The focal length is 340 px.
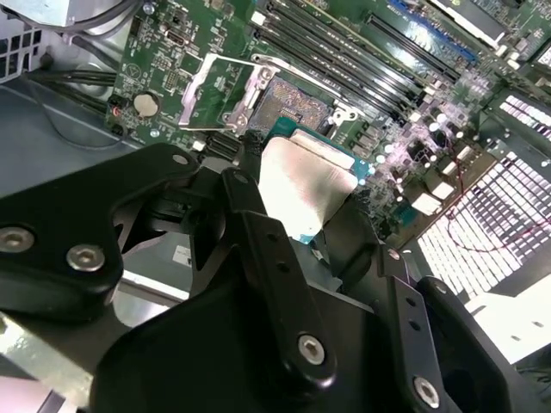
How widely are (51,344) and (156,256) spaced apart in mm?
184

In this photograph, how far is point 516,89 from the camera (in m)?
0.269

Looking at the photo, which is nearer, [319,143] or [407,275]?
[407,275]

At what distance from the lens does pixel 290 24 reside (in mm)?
255

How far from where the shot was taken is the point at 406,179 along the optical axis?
33.4cm

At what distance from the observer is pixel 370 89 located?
282mm

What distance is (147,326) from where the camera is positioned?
0.199 ft

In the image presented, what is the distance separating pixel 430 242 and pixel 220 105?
0.744 ft

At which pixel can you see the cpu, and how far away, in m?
(305,185), 0.147 m

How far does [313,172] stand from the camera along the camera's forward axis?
0.143 m

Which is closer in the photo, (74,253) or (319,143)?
(74,253)

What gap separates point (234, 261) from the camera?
0.087 m

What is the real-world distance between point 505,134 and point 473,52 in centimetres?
7.7

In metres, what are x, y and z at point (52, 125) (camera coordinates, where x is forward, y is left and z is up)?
(0.278, 0.182, 0.065)

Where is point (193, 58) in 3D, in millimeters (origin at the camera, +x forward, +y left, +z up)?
(274, 65, 118)

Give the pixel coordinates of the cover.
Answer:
(195, 93)

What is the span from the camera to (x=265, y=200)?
0.498 ft

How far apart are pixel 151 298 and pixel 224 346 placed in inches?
6.63

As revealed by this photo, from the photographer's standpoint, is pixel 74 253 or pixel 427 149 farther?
pixel 427 149
